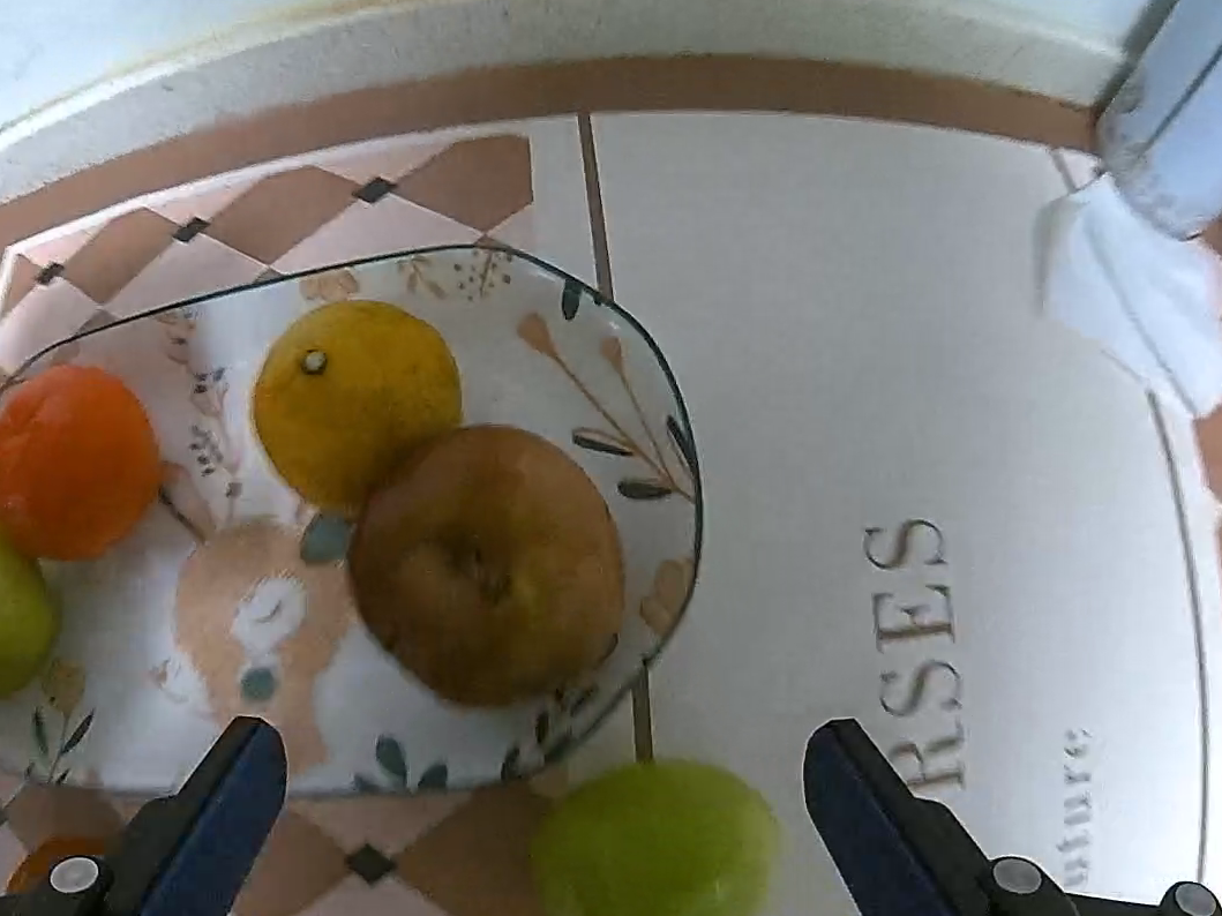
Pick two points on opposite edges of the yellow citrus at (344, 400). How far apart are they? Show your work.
True span ≈ 5.3 cm
Endpoints: (274, 463), (430, 326)
Span in pixels = √((430 - 274)² + (463 - 326)²) = 208 px
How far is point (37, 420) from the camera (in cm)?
17.3
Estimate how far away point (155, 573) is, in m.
0.213
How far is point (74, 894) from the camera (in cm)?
6.2
